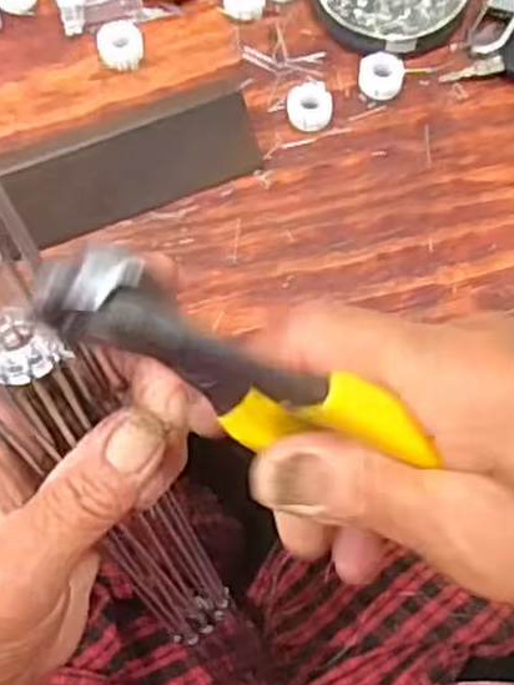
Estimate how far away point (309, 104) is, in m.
0.419
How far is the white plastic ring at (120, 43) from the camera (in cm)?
42.6
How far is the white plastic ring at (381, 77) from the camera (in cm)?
42.7
